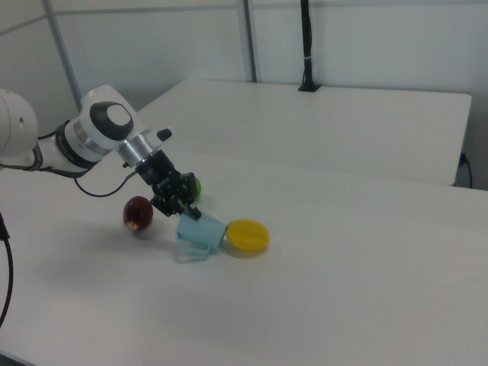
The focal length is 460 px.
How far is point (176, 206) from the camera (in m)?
1.065
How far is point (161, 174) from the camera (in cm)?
101.5
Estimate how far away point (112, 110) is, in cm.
92.3
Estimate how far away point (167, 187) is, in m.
1.035
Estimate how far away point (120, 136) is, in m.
0.924
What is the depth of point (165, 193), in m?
1.049
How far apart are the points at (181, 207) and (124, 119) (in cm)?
25.0
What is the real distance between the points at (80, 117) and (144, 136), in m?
0.145
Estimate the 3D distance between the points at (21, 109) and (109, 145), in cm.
22.8
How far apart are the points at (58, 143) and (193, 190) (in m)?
0.300
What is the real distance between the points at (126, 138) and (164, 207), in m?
0.187
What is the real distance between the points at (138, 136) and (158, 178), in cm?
10.2
